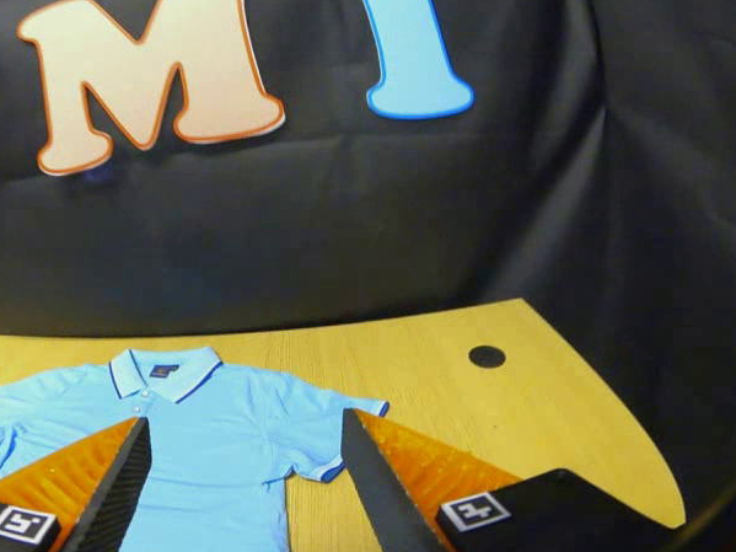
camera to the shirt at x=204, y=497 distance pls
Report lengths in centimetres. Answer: ~31.1 cm
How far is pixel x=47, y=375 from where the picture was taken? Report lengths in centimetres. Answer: ~43.9 cm
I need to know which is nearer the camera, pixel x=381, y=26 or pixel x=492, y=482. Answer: Pixel x=492, y=482
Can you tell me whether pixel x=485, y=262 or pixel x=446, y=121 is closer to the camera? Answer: Pixel x=446, y=121
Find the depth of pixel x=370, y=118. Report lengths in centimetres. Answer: ~51.8 cm
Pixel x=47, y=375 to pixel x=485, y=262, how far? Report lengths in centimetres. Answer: ~74.9 cm
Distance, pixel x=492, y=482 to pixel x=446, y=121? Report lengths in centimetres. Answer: ~56.3 cm
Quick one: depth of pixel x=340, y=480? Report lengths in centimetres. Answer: ~35.0 cm
